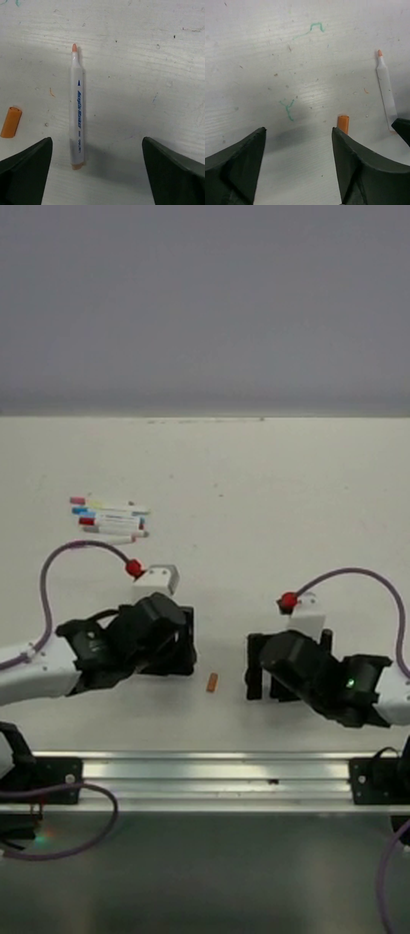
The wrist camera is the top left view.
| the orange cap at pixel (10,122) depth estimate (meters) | 0.177 |
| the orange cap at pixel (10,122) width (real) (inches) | 0.5 |
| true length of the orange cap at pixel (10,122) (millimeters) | 32 |
